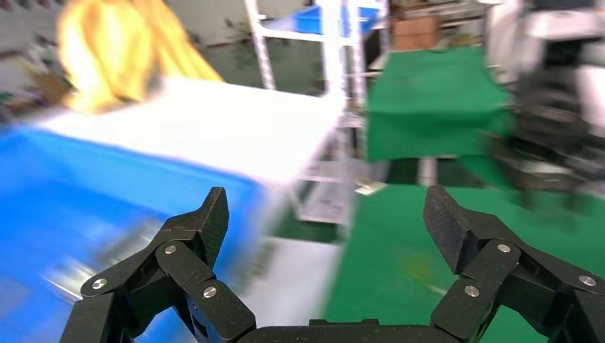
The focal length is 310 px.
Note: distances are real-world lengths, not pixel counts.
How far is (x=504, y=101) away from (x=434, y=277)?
924mm

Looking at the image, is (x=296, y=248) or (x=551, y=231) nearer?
(x=551, y=231)

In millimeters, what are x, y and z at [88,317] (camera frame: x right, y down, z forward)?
(-56, 37, 80)

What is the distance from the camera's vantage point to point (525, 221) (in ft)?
2.09

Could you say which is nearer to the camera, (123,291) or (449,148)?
(123,291)

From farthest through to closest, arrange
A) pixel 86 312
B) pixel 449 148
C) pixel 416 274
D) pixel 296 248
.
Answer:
pixel 449 148
pixel 296 248
pixel 416 274
pixel 86 312

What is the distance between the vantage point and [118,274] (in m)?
0.10

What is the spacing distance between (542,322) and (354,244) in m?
0.58

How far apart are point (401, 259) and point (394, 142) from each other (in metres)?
0.82

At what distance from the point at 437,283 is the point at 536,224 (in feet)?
0.85

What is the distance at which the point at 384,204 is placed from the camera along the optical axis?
764 millimetres

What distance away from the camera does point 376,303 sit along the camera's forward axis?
0.55m

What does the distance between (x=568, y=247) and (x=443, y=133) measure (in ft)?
2.52

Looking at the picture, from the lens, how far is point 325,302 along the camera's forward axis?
566 millimetres

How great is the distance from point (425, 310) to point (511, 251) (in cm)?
48.3

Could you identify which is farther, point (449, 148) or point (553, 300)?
point (449, 148)

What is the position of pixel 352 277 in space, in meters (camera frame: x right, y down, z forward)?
(0.095, 0.198, 0.601)

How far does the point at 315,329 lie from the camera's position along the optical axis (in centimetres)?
7.1

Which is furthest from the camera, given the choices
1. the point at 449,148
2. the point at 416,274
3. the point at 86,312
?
the point at 449,148

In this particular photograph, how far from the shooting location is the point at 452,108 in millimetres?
1211

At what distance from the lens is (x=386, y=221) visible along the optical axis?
0.71m

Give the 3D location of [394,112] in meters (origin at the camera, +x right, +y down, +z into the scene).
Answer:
(0.379, -0.260, 1.283)

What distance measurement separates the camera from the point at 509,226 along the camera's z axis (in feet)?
2.08
